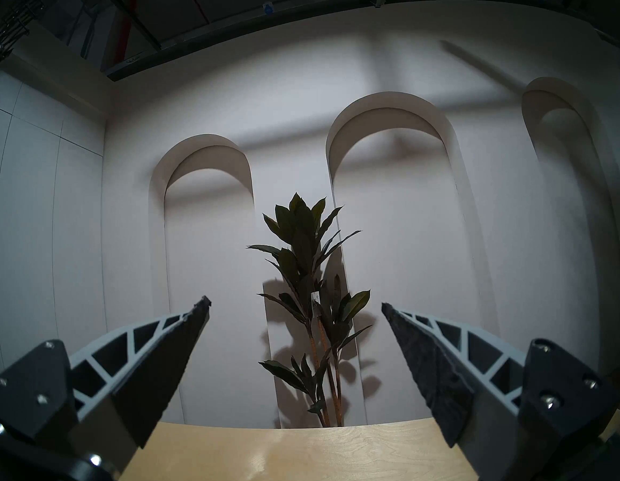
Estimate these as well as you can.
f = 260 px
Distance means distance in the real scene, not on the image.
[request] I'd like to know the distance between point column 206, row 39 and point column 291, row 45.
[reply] 0.76 metres.
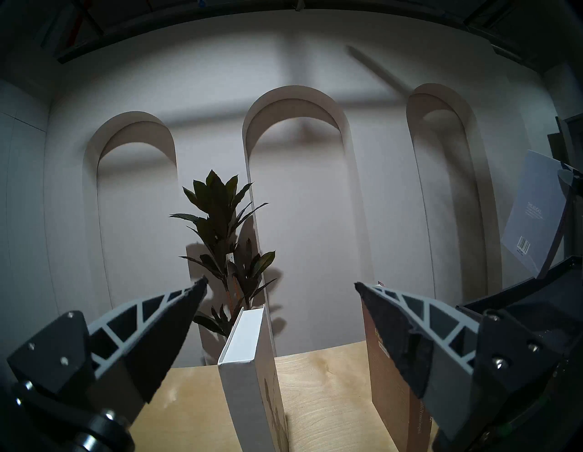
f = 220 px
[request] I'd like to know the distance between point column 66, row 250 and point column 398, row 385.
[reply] 2.17 metres.
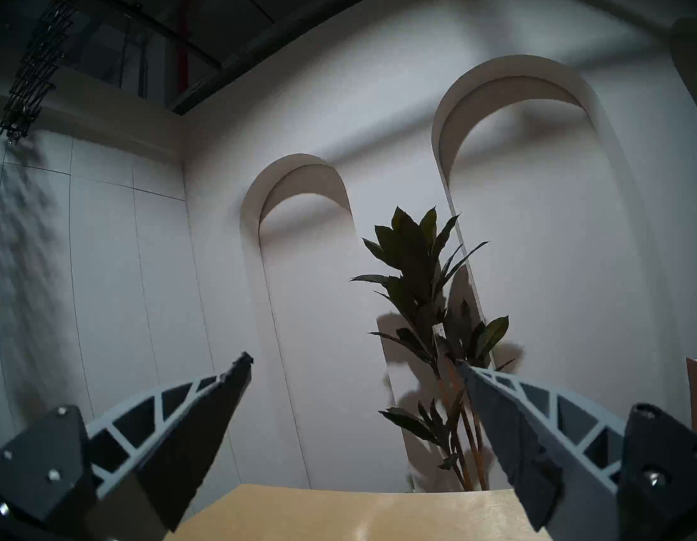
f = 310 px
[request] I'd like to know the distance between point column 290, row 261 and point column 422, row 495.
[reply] 1.65 metres.
